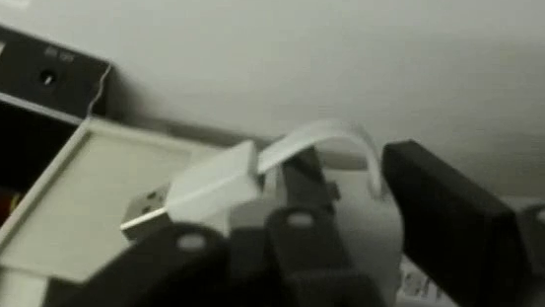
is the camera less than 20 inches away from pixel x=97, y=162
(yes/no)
yes
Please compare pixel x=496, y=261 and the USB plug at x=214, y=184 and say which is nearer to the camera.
pixel x=496, y=261
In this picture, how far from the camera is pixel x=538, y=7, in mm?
196 millimeters
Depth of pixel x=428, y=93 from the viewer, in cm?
23.0 centimeters
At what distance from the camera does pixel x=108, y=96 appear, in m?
0.267 meters
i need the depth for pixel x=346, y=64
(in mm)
228 millimeters
